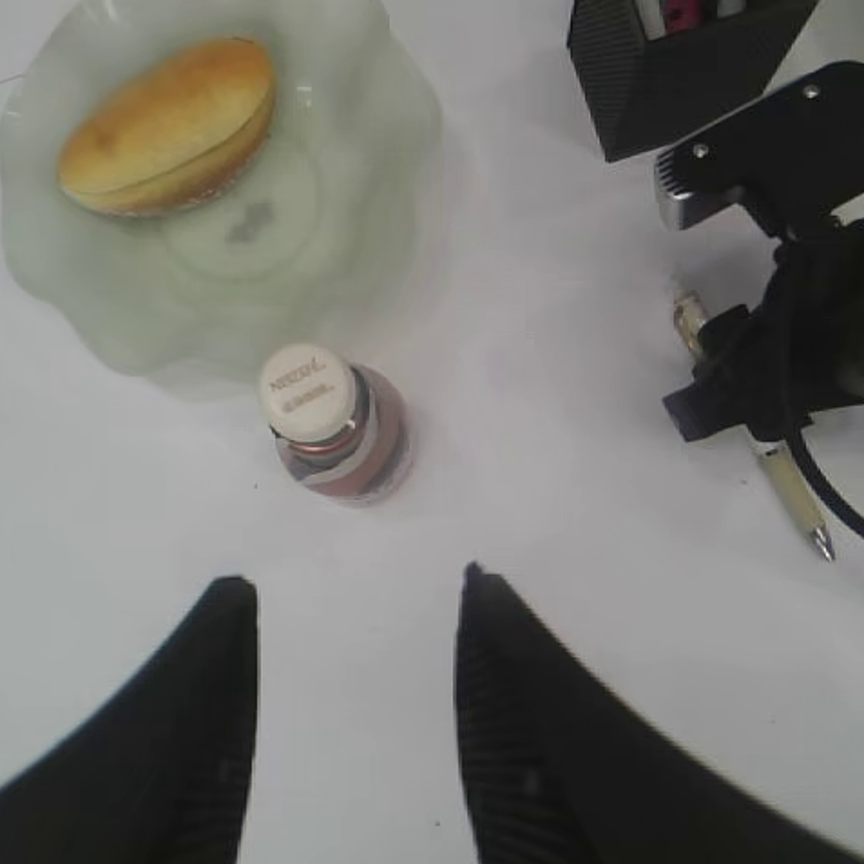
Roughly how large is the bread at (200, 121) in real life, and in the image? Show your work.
Actual span ≈ 11.4 cm
Opposite edges: (73, 197), (274, 78)
Span in the image = √((274 − 73)² + (197 − 78)²) = 234 px
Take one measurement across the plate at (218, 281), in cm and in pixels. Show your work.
Actual span ≈ 20.5 cm
Opposite edges: (2, 189), (417, 189)
Span in the image = 417 − 2 = 415 px
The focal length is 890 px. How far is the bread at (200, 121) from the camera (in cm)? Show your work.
Depth = focal length × actual span / span in the image = 890 × 11.4 / 234 = 43.4 cm
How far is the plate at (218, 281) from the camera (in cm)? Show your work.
Depth = focal length × actual span / span in the image = 890 × 20.5 / 415 = 44.0 cm
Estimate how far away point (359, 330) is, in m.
0.461
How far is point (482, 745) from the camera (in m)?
0.103
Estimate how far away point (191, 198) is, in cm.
45.7
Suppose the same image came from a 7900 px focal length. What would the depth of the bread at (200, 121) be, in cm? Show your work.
Depth = focal length × actual span / span in the image = 7900 × 11.4 / 234 = 384.9 cm
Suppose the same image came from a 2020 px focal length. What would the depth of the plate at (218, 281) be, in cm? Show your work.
Depth = focal length × actual span / span in the image = 2020 × 20.5 / 415 = 99.8 cm
